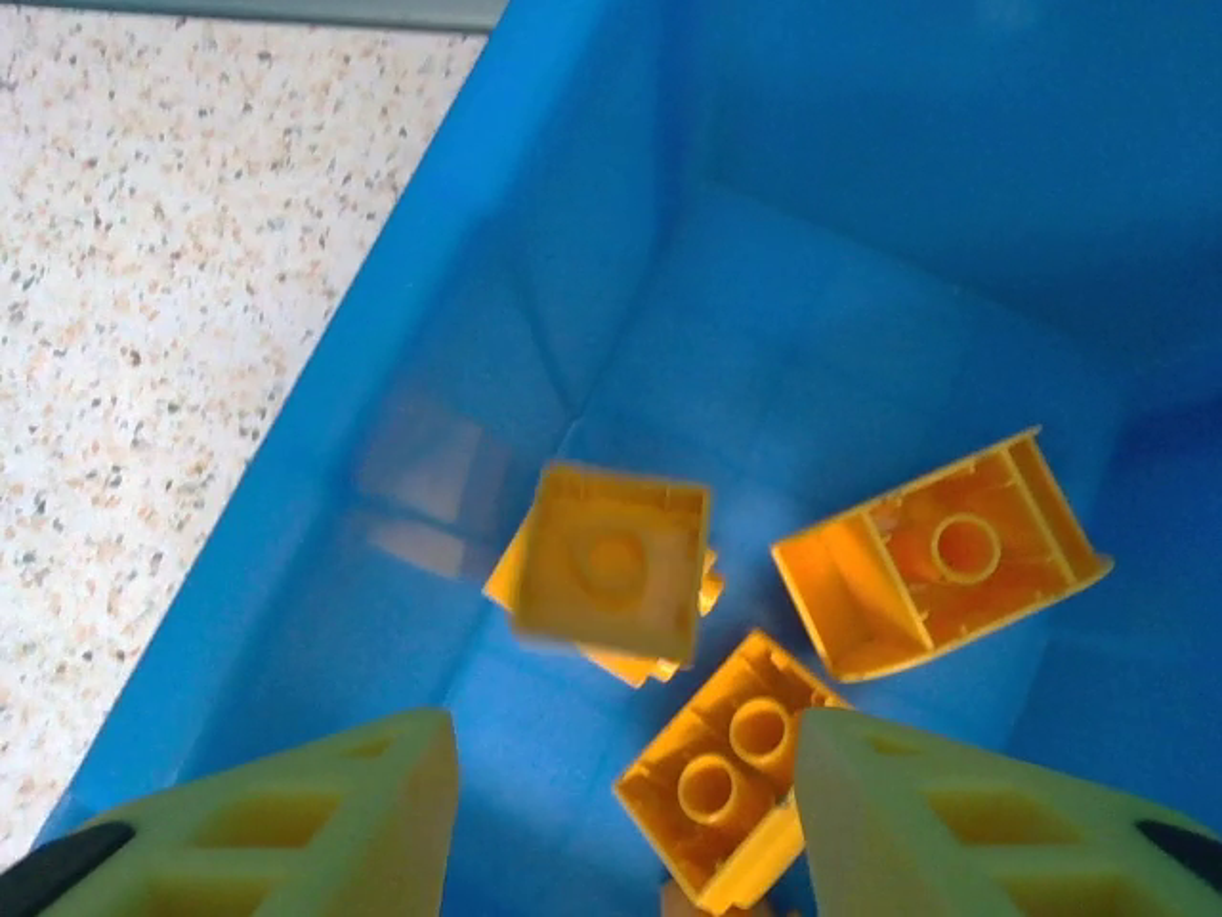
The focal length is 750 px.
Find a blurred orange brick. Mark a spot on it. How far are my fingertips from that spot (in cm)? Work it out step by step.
Where the fingertips would meet: at (624, 744), depth ≈ 9.3 cm
Blurred orange brick: at (611, 564), depth ≈ 15.4 cm
Ahead = object depth − fingertip depth = 15.4 − 9.3 = 6.1 cm
Right of the fingertips ≈ -0.2 cm
Down from the fingertips ≈ -1.4 cm
Total distance = √(ahead² + right² + down²) = √(6.1² + (-0.2)² + (-1.4)²) = 6.3 cm
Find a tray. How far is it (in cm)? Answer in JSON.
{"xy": [478, 287], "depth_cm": 9.9}
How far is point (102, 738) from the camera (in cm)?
7.9
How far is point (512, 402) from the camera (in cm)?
13.6
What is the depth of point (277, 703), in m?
0.098
